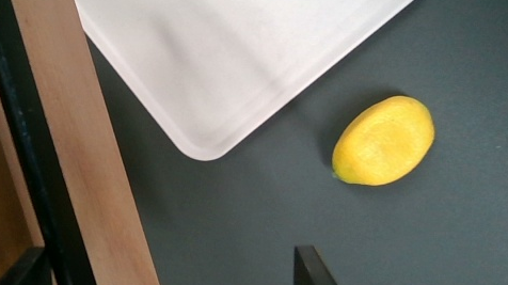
What's the minimum gripper opening that fits around the lemon at 385,140? I need it in inches. Answer in JSON.
Answer:
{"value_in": 2.2}
How long is the lemon at 385,140 in reality? I need it in inches. Answer in JSON.
Answer:
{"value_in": 3.3}
Tell me how far into the scene the lemon at 385,140 sits, measured from the camera. I need it in inches. Answer in JSON.
Answer:
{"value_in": 12.2}
